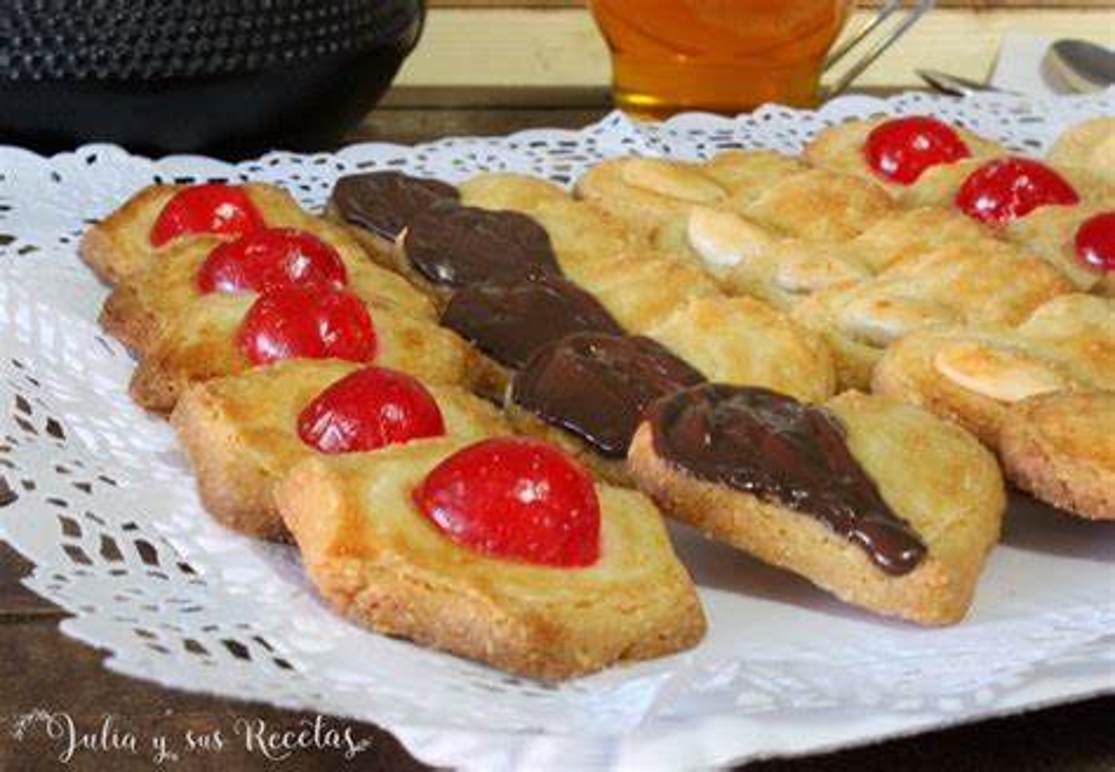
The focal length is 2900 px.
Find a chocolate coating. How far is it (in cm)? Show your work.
Location: (782, 462)
Edges: (662, 398), (923, 544)
Size in pixels = √((923 − 662)² + (544 − 398)²) = 299 px
Physical size ≈ 3.6 cm
Depth = focal length × physical size ÷ size in pixels = 2900 × 3.6 ÷ 299 = 34.9 cm
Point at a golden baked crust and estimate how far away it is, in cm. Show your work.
Location: (478, 587)
Edges: (285, 516), (704, 629)
Size in pixels = √((704 − 285)² + (629 − 516)²) = 434 px
Physical size ≈ 4.9 cm
Depth = focal length × physical size ÷ size in pixels = 2900 × 4.9 ÷ 434 = 32.7 cm
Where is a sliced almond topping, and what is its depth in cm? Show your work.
Location: (996, 373)
Edges: (935, 358), (1066, 387)
Size in pixels = √((1066 − 935)² + (387 − 358)²) = 134 px
Physical size ≈ 1.8 cm
Depth = focal length × physical size ÷ size in pixels = 2900 × 1.8 ÷ 134 = 39.0 cm
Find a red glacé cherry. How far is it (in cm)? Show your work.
Location: (516, 502)
Edges: (422, 481), (598, 523)
Size in pixels = √((598 − 422)² + (523 − 481)²) = 181 px
Physical size ≈ 2.1 cm
Depth = focal length × physical size ÷ size in pixels = 2900 × 2.1 ÷ 181 = 33.6 cm
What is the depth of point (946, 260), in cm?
42.7
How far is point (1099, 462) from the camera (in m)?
0.357
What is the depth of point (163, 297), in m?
0.412
